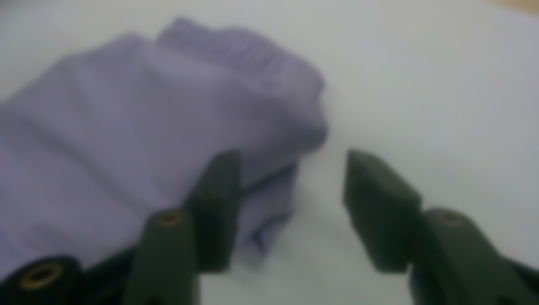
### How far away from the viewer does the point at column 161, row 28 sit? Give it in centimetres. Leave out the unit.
27.5

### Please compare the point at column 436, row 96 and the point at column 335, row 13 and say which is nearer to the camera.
point at column 436, row 96

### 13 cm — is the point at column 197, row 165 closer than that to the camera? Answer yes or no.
No.

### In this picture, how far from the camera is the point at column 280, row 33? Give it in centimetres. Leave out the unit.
26.5

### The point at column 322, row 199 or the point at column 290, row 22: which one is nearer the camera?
point at column 322, row 199

